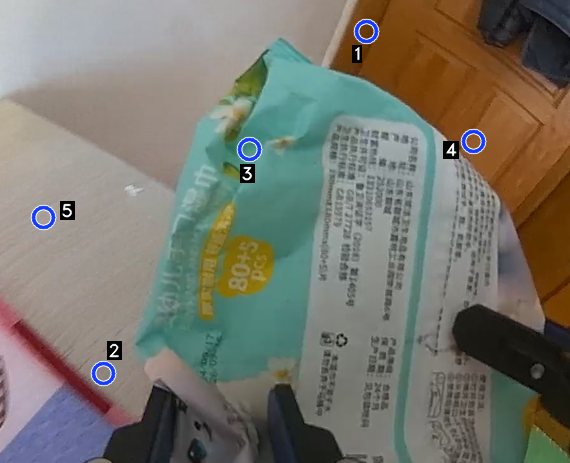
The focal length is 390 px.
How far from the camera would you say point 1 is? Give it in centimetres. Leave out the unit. 128.1
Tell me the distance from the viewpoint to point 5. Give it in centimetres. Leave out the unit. 23.5
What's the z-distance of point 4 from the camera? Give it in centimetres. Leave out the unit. 130.3
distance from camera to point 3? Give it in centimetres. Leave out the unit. 12.1
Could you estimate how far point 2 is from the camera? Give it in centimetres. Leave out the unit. 18.4
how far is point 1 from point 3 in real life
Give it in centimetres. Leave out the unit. 140.4
